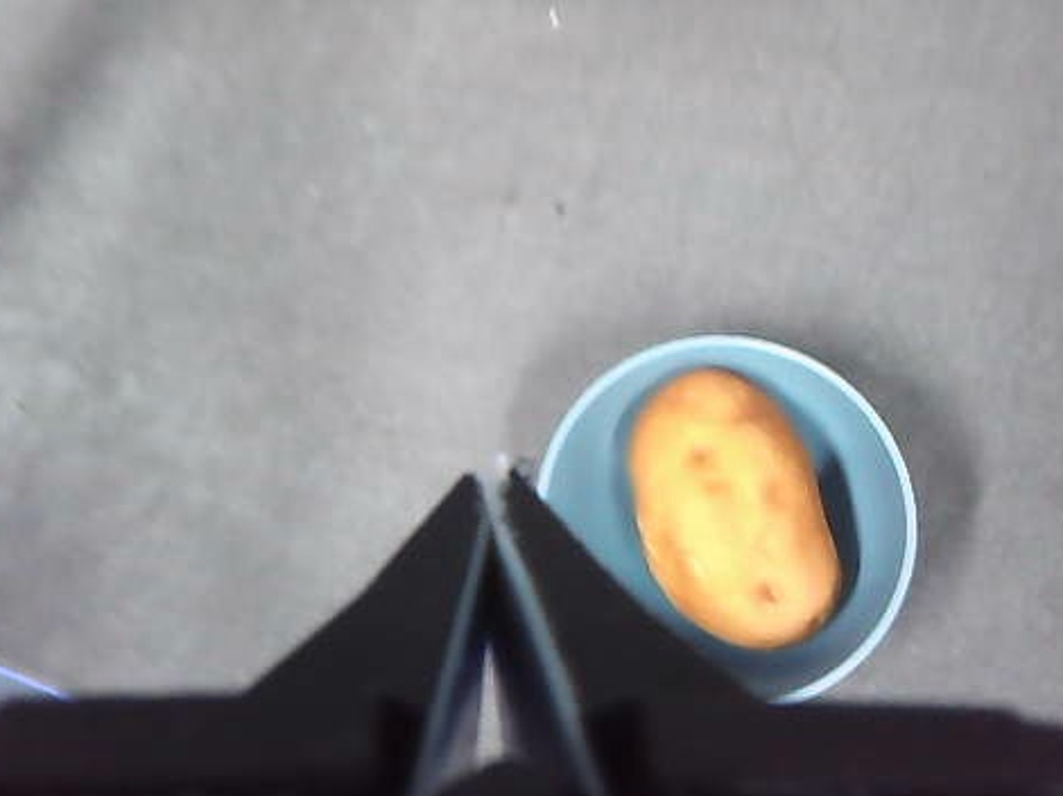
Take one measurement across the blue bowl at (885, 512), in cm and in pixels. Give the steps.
Real span ≈ 12.0 cm
Edges: (617, 365), (886, 634)
Apparent span = √((886 − 617)² + (634 − 365)²) = 380 px
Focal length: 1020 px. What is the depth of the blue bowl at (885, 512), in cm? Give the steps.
Depth = focal length × real span / apparent span = 1020 × 12.0 / 380 = 32.2 cm
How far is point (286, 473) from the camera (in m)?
0.45
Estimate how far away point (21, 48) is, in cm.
60.9
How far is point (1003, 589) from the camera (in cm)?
34.9
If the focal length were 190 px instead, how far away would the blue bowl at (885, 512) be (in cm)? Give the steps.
Depth = focal length × real span / apparent span = 190 × 12.0 / 380 = 6.0 cm
